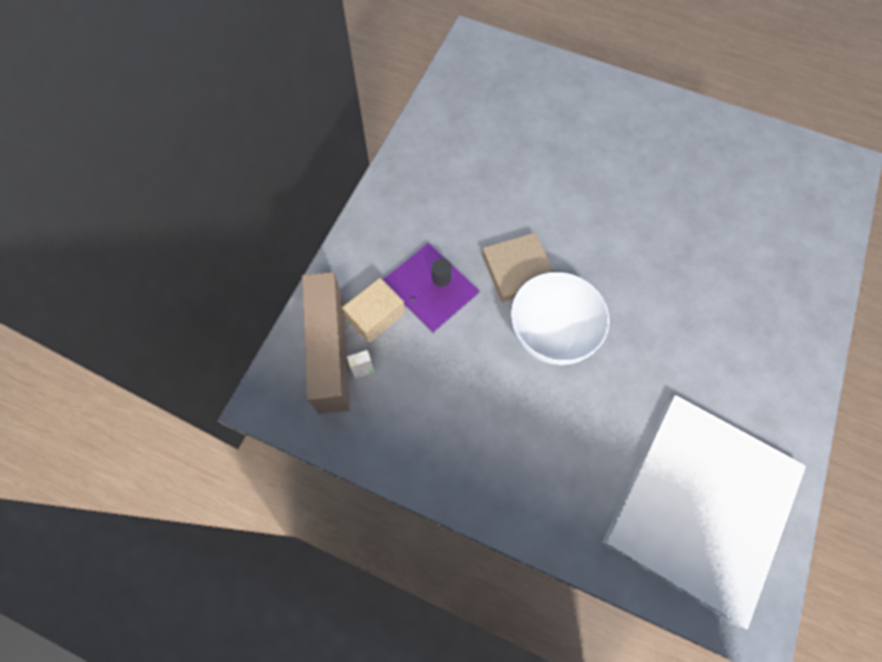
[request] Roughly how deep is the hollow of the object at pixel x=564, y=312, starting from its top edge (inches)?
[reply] Roughly 3.0 inches.
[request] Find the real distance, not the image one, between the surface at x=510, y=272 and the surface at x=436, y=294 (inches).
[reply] Roughly 5.2 inches.
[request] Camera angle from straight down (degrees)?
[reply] Roughly 22 deg.
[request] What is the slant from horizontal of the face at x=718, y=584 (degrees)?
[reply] Roughly 0 deg.
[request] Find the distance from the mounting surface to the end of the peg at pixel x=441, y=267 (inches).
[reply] Roughly 1.6 inches.
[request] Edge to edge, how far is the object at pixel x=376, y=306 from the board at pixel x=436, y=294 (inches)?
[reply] Roughly 0.4 inches.
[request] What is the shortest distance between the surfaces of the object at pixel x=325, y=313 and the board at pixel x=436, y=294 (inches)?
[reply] Roughly 2.8 inches.
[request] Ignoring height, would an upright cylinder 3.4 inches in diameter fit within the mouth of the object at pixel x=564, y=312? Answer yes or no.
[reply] Yes.
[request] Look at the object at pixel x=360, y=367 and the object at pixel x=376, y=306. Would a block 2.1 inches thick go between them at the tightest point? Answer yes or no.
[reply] No.
